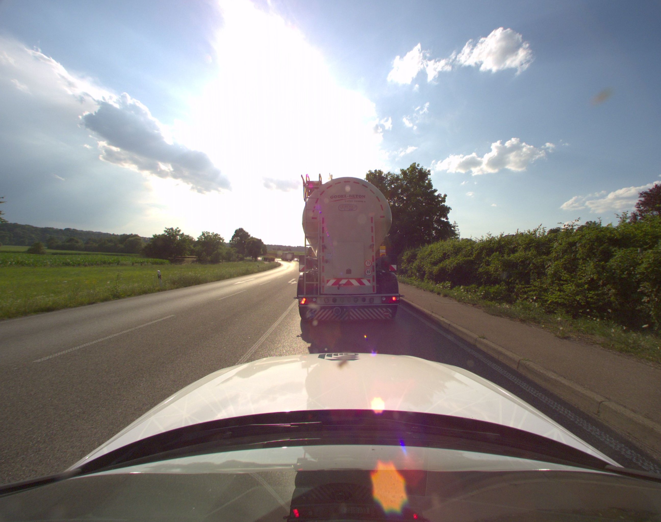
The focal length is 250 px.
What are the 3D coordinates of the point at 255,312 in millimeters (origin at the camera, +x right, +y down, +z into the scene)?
(-2339, 1558, 7310)

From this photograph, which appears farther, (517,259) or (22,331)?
(517,259)

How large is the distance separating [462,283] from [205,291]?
12.0 meters

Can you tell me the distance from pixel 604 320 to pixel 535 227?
13.6 feet

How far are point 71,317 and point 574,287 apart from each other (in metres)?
12.5

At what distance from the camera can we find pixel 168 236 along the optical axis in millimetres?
68825

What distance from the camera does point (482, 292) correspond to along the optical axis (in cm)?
805

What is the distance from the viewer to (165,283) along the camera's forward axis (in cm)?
1366

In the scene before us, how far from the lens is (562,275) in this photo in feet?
19.1

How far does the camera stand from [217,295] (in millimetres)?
10903

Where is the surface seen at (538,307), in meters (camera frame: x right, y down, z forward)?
(4.66, 1.07, 5.67)

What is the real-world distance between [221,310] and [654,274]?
31.7 feet

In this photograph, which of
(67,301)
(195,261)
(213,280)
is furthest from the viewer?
(195,261)

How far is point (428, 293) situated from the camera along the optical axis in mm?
10627

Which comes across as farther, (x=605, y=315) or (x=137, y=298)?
(x=137, y=298)

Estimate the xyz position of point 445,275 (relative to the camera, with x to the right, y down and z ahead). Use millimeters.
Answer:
(5004, 710, 11199)

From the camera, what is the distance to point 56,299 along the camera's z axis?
8.01 m

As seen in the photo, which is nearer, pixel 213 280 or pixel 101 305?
pixel 101 305

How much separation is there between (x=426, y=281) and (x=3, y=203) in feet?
135

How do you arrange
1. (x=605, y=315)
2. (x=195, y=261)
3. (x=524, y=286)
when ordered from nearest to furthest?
(x=605, y=315) → (x=524, y=286) → (x=195, y=261)

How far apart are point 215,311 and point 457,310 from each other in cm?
710

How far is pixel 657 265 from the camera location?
418 cm

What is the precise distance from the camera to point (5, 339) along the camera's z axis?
4862mm
